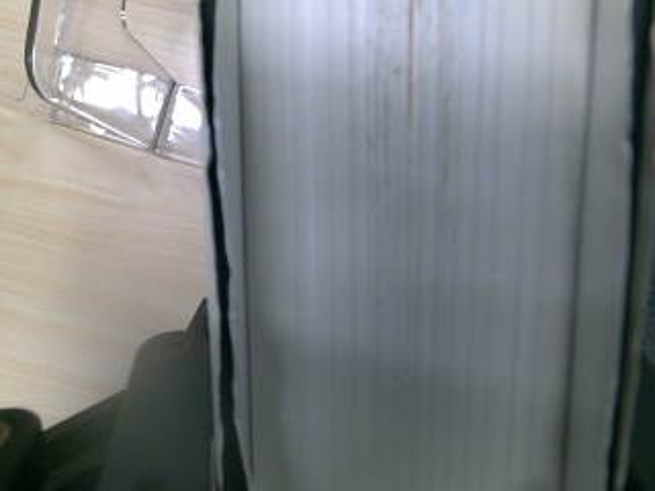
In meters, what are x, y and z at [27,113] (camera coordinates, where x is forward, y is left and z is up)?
(0.283, 0.195, 0.086)

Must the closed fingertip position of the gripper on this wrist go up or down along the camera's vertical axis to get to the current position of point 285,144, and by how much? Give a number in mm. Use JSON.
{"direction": "up", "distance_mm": 20}

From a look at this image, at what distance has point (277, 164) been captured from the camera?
0.199ft

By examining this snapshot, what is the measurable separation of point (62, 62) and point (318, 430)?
0.31m

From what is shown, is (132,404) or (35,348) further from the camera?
(35,348)

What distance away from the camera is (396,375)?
0.203 ft

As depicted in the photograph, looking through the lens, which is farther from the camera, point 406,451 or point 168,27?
point 168,27

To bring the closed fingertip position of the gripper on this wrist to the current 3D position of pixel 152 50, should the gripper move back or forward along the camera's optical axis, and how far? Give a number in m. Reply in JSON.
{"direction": "forward", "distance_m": 0.165}

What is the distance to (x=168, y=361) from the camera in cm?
7.2

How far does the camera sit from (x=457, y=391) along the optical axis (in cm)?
6.1

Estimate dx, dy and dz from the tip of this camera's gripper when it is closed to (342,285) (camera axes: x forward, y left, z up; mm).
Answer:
(-51, 4, 1)

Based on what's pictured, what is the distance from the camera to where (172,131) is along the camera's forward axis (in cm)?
28.0

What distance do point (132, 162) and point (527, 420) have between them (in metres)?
0.28

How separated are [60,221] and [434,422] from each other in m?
0.30

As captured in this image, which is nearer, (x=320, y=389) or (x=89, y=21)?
(x=320, y=389)

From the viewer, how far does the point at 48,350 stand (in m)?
0.29

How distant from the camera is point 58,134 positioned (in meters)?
0.28

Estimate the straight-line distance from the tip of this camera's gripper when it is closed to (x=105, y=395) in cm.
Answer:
25.3

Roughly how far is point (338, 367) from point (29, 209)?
301 mm

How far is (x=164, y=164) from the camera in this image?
281 mm

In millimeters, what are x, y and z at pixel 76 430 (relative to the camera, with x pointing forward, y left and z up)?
(63, 36, -27)

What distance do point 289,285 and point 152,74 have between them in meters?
0.27

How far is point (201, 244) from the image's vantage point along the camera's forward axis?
0.28 m

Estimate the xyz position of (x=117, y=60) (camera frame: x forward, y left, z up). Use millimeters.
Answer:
(279, 133, 118)

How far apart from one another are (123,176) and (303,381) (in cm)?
26.2
